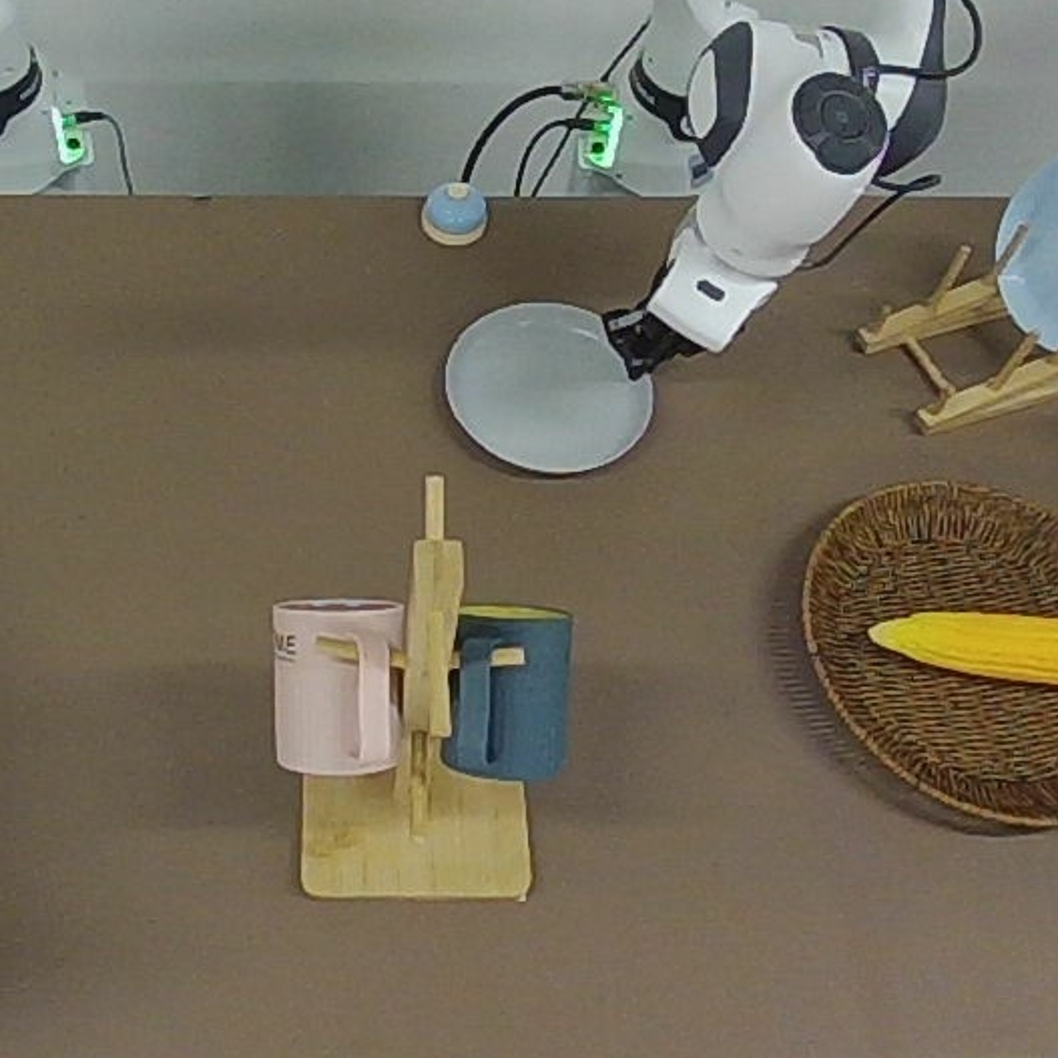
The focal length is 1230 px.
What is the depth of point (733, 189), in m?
0.858
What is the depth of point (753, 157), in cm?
83.7
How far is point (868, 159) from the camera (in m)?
0.807
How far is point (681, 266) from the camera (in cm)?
91.3
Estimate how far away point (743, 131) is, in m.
0.857
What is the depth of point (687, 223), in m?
0.920
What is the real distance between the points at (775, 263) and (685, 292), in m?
0.066
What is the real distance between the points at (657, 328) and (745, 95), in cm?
22.4
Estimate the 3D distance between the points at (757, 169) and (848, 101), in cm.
7.0
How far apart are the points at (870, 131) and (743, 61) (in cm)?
10.7
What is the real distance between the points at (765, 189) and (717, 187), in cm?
5.6
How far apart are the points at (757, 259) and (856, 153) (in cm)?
11.0
